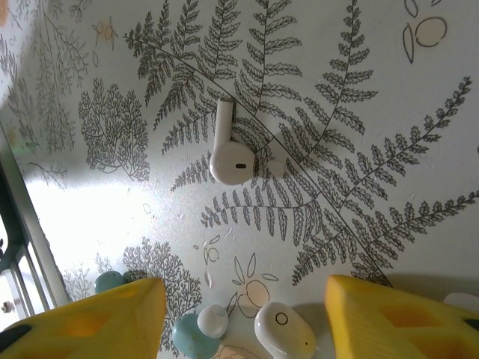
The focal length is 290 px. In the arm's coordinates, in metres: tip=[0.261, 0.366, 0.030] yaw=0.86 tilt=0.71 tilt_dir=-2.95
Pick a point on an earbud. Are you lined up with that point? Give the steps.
Earbud: at (232, 161)
Going straight down, the gripper lands at: (271, 274)
Offset right in the picture ≈ -0.010 m
Offset up in the picture ≈ 0.042 m
Picture right, in the arm's axes = (cos(yaw), sin(yaw)) = (cos(0.86), sin(0.86)) = (0.652, 0.758)
Picture up, in the arm's axes = (-sin(yaw), cos(yaw)) = (-0.758, 0.652)
Move = offset right × picture right + offset up × picture up = -0.010 × (0.652, 0.758) + 0.042 × (-0.758, 0.652) = (-0.038, 0.020) m
New position = tip + move = (0.261, 0.366) + (-0.038, 0.020) = (0.223, 0.386) m
Length of the move = √((-0.038)² + 0.020²) = 0.043 m
Lined up (within 0.02 m)? 0.043 ≥ 0.02, so no
